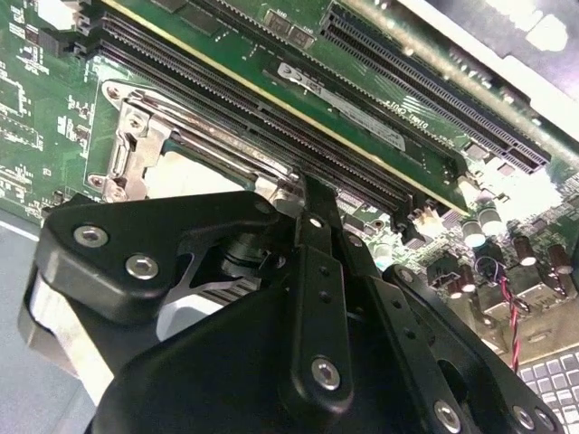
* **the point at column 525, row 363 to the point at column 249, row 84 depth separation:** 65mm
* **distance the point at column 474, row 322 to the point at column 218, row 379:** 156mm
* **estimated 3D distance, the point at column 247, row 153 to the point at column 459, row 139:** 83mm
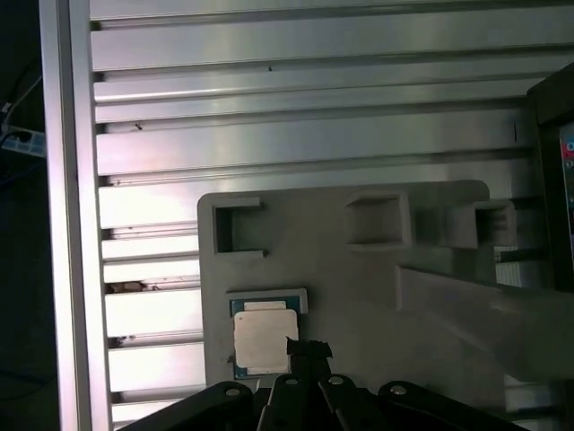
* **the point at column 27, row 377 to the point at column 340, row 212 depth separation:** 785mm
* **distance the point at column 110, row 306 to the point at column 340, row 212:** 182mm
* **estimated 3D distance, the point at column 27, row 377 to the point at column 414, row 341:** 1226mm
